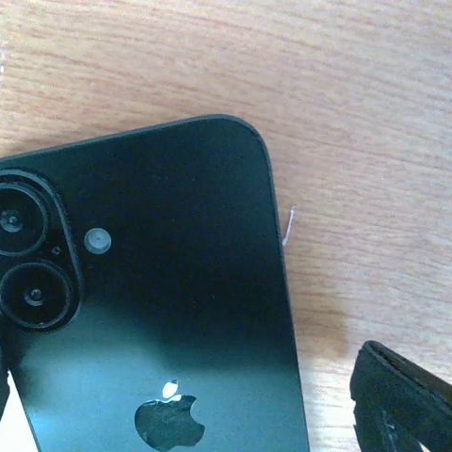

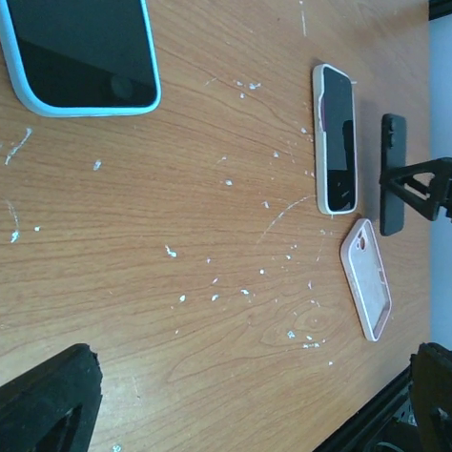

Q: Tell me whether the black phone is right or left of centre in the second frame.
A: right
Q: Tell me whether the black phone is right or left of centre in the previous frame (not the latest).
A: left
